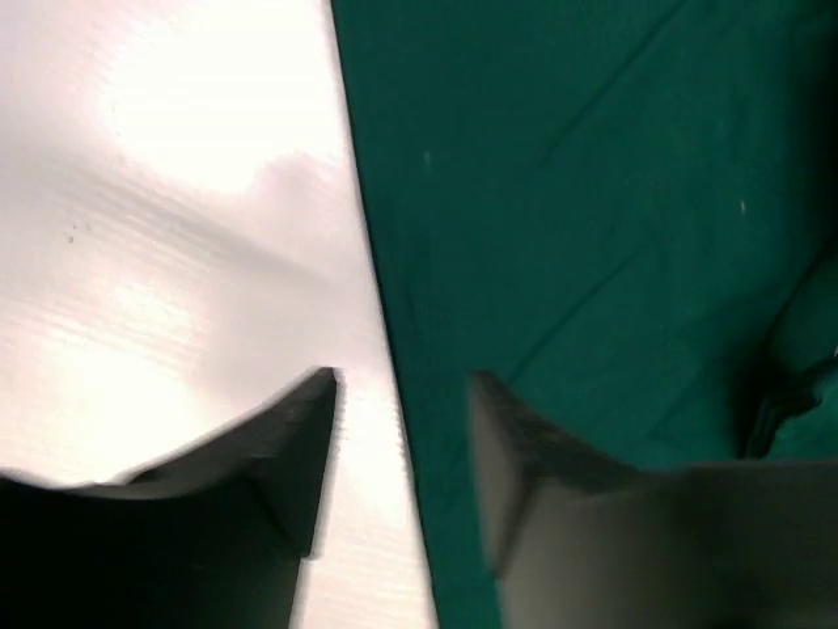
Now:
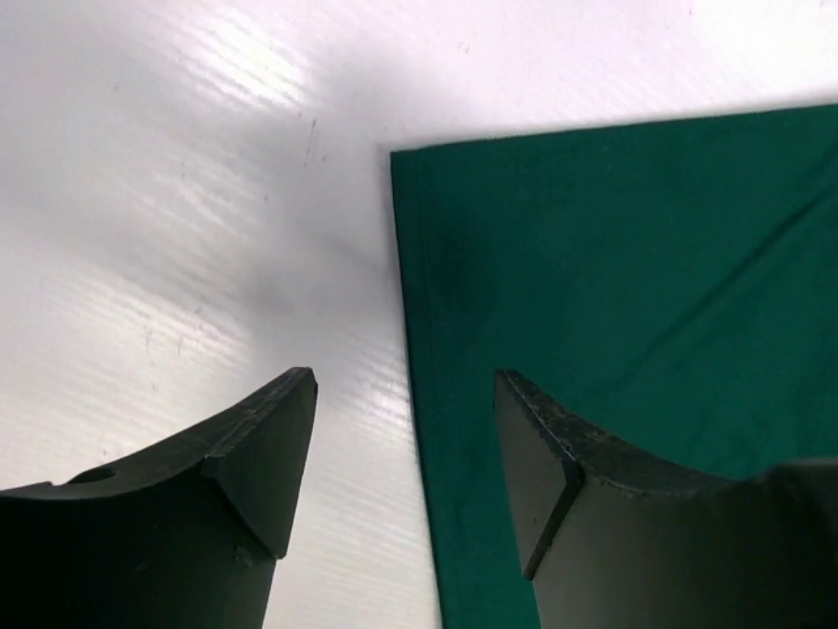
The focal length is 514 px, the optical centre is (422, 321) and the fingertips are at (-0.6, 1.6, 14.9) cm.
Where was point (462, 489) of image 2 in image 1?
[410, 271]
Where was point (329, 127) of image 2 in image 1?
out of view
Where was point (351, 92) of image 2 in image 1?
out of view
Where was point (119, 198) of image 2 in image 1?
out of view
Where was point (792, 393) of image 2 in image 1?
[688, 188]
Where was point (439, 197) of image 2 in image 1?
out of view
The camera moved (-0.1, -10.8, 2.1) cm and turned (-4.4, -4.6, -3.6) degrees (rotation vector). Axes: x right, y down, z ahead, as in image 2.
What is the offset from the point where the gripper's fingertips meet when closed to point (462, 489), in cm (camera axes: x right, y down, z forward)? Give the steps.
In image 1: (410, 271)
Lens distortion: small
Corrected for the turn = (410, 271) rotated by (4.4, 4.6, 3.6) degrees = (456, 231)
Disparity in y = 231 - 489 = -258 px
Pixels from centre = 231 - 321 = -90 px
Depth = (focal length × move down - pixels from centre × move ahead) / disparity = (514 × (-10.8) - (-90) × 2.1) / (-258) = (-5551.2 - (-189)) / (-258) = -5362.2 / (-258) = 20.8 cm
Right of the camera = (x - centre x) × depth / focal length = (462 - 422) × 20.8 / 514 = 1.6 cm
Down from the camera = (y - centre y) × depth / focal length = (489 - 321) × 20.8 / 514 = 6.8 cm
From the fingertips = (right, down, depth) - fingertips = (1.6, 6.8, 20.8) - (-0.6, 1.6, 14.9) = (2.2, 5.2, 5.9) cm
Between the fingers? no
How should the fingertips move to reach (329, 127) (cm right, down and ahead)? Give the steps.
In image 1: out of view, so can't triangulate
Depth by eye ≈ 15.7 cm
Right of the camera = (x - centre x) × depth / focal length = (329 - 422) × 15.7 / 514 = -2.8 cm
Down from the camera = (y - centre y) × depth / focal length = (127 - 321) × 15.7 / 514 = -5.9 cm
From the fingertips = (right, down, depth) - fingertips = (-2.8, -5.9, 15.7) - (-0.6, 1.6, 14.9) = (-2.2, -7.5, 0.8) cm
Between the fingers? no
